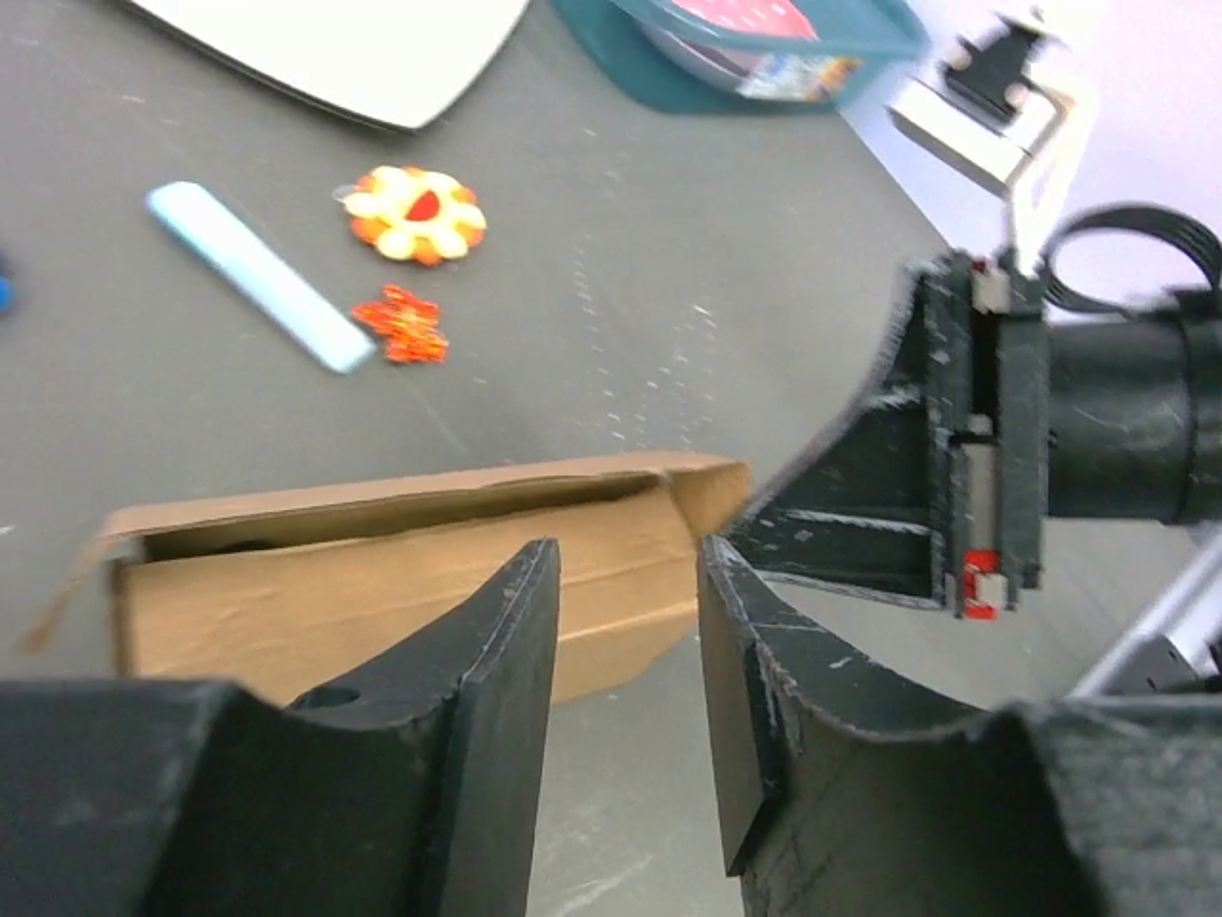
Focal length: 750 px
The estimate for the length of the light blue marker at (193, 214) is 0.122 m.
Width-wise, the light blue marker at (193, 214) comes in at 0.022 m.
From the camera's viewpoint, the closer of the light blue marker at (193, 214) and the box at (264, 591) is the box.
